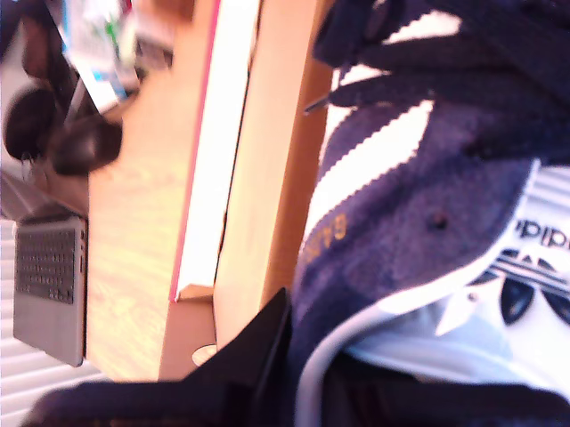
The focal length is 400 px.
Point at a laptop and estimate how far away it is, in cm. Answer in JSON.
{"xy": [49, 277], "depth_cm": 70.5}
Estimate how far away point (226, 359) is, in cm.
8.6
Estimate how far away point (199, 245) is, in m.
0.400
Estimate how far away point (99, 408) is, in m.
0.053
